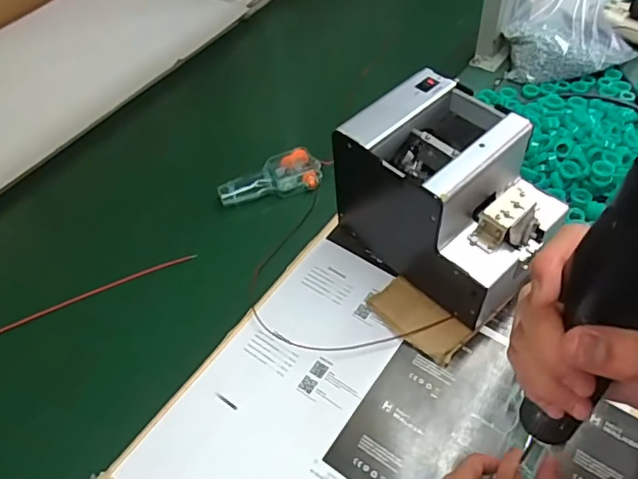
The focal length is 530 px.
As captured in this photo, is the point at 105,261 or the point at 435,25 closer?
the point at 105,261

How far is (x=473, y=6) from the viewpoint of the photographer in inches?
44.13

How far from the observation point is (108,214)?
869mm

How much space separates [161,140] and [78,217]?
0.599 ft

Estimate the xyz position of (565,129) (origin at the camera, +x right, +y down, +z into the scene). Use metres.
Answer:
(0.290, -0.129, 0.619)

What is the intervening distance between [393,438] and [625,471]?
0.186 meters

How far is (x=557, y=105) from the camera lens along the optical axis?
654mm

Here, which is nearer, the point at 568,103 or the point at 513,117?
the point at 513,117

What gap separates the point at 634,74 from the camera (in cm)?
72.2

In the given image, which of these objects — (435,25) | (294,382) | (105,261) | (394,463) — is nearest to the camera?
(394,463)

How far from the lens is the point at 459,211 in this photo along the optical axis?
48.5 cm

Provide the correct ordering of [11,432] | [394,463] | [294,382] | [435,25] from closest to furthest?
[394,463], [294,382], [11,432], [435,25]

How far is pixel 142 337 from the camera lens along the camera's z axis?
2.026ft

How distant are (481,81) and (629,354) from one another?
23.27 inches

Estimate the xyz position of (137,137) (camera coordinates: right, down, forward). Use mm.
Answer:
(-292, -164, 852)

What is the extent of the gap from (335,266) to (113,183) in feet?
1.529

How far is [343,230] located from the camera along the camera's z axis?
582 mm

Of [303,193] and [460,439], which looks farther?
[303,193]

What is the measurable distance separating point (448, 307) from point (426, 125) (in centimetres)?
17.9

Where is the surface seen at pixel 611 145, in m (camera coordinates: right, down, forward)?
(0.337, -0.108, 0.607)

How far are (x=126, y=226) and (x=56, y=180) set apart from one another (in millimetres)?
126

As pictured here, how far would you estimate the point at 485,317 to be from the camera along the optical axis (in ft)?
1.685

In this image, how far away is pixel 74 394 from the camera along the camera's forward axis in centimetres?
59.4
